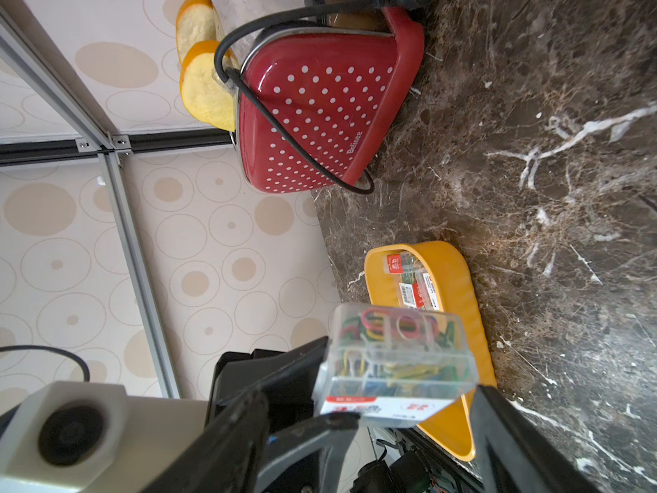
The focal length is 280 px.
### In gripper terms, how much left/right and up/down until the tool tip points at the red dotted toaster in mm? No need to be exact.
52 mm left; 72 mm up

### tool tip to the mustard storage box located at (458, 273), distance please
Give it in mm. No need to be exact.
233 mm

### Up or down, going by the wrist camera, to point the end effector at the case?
up

### How far does the hand need to go straight ahead to be even with the red dotted toaster in mm? No need to be exact.
275 mm

### side-to-side offset of the case from fingertips
Give it in mm. No need to be exact.
8 mm right

